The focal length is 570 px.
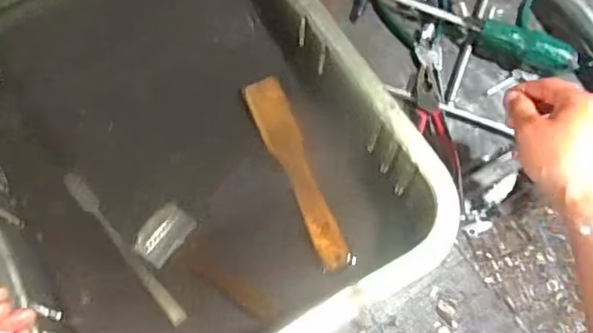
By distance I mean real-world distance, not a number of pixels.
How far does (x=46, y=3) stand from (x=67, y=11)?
0.024 m

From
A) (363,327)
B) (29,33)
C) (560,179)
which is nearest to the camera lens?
(560,179)

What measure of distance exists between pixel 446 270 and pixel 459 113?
890 millimetres

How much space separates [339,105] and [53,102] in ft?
1.099

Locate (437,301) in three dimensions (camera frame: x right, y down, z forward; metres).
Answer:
(0.354, 0.339, 1.436)

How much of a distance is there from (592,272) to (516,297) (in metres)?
1.100

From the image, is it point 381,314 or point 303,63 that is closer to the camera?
point 303,63

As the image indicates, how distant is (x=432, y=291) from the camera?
144.8 cm

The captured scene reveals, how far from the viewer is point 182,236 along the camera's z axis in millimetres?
551

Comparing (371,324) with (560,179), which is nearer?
(560,179)

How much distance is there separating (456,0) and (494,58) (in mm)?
89

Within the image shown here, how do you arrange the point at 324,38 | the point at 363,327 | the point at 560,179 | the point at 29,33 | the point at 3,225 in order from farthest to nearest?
the point at 363,327 → the point at 29,33 → the point at 324,38 → the point at 3,225 → the point at 560,179

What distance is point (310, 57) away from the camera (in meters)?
0.614

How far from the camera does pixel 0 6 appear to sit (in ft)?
2.020

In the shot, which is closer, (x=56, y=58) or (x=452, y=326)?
(x=56, y=58)

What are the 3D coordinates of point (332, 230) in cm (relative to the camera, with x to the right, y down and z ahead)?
(3.4, 6.1, 54.7)

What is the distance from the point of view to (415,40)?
2.247ft

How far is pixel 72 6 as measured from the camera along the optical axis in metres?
0.652

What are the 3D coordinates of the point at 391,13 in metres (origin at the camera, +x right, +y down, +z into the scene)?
(0.116, -0.187, 0.695)

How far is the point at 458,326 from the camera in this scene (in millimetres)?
1414

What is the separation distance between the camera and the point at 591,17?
654 mm

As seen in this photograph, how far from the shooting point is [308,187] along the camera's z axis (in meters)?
0.563

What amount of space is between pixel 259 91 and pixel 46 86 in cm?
25.6
